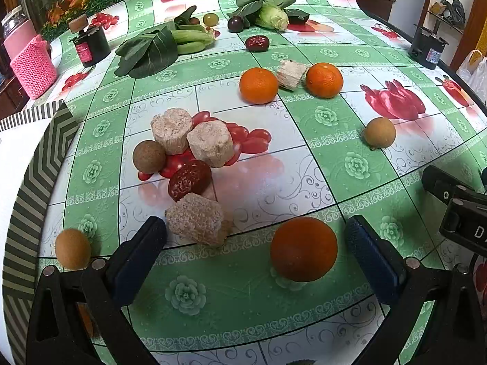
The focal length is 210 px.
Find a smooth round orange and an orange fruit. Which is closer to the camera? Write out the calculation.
Smooth round orange: at (303, 249), depth ~ 8.2 cm
Orange fruit: at (258, 85), depth ~ 15.4 cm
Compare the depths: 8.2 < 15.4
Answer: smooth round orange
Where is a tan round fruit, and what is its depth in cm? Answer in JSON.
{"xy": [379, 133], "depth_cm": 13.2}
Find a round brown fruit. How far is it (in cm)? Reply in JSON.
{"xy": [148, 156], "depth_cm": 12.1}
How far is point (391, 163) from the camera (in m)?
0.14
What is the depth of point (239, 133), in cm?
15.1
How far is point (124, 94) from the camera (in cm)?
18.8
